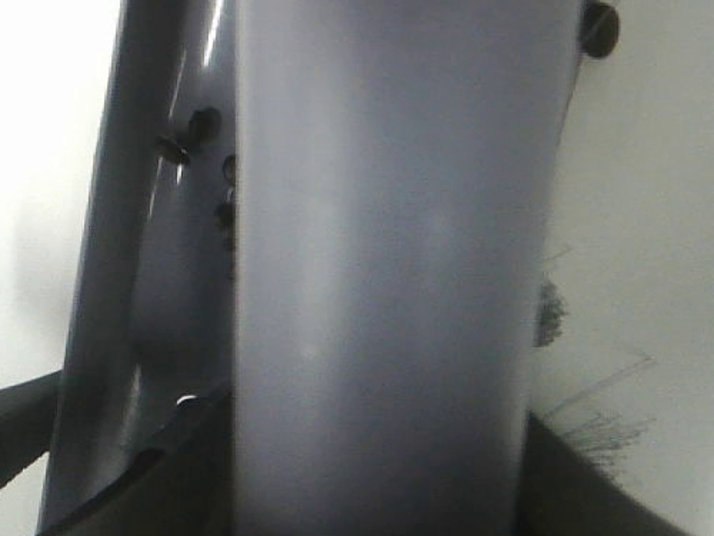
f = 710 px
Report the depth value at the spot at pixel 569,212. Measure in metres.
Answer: 0.147 m
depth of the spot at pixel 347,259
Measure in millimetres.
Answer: 73 mm
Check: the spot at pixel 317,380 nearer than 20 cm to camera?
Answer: Yes
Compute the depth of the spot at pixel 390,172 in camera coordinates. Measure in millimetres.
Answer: 70 mm
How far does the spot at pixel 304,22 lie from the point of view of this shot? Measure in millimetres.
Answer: 68 mm
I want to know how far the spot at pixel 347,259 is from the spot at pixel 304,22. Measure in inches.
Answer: 0.9 in
